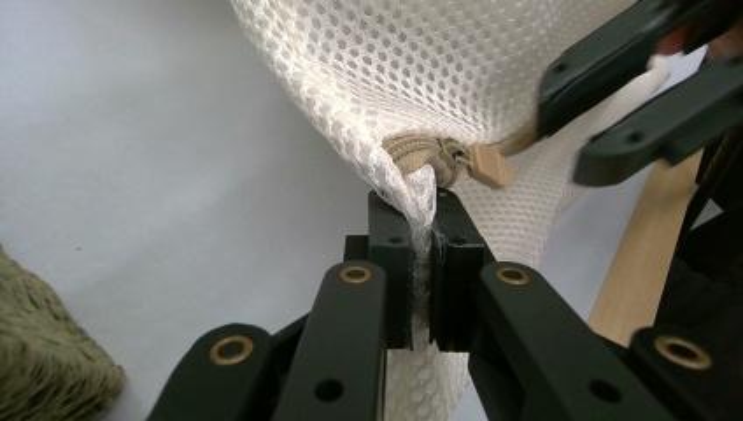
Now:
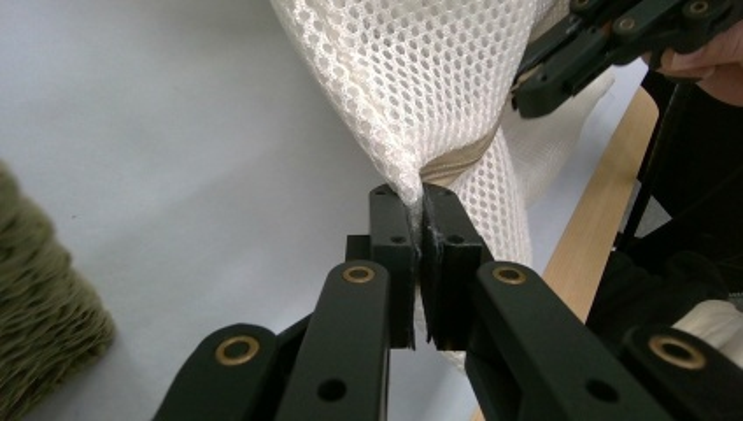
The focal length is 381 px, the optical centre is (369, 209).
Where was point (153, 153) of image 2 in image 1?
[164, 174]
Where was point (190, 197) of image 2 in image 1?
[204, 221]
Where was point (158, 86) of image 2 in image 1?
[169, 99]
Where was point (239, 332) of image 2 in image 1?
on the gripper
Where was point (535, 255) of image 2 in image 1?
[586, 270]
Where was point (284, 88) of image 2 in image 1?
hidden
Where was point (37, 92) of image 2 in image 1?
[40, 111]
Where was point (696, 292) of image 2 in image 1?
out of view
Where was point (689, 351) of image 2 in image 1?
on the gripper
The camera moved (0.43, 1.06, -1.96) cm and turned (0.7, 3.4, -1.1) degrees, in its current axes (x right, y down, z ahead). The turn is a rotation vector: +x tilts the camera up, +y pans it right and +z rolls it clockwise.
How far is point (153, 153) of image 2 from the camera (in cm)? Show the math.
In image 1: (164, 174)
Lens distortion: small
With the camera's turn undone = (164, 174) rotated by (-0.7, -3.4, 1.1) degrees = (135, 173)
Shift in y = 173 − 153 = 20 px
Pixels from centre = 173 − 209 = -36 px
Depth = (focal length × move down − pixels from centre × move ahead) / shift = (381 × 1.06 − (-36) × (-1.96)) / 20 = (403.86 − 70.56) / 20 = 333.3 / 20 = 16.7 cm
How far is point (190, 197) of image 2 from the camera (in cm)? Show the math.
In image 1: (204, 221)
Lens distortion: small
With the camera's turn undone = (204, 221) rotated by (-0.7, -3.4, 1.1) degrees = (176, 223)
Shift in y = 223 − 197 = 26 px
Pixels from centre = 223 − 209 = 14 px
Depth = (focal length × move down − pixels from centre × move ahead) / shift = (381 × 1.06 − 14 × (-1.96)) / 26 = (403.86 − (-27.44)) / 26 = 431.3 / 26 = 16.6 cm
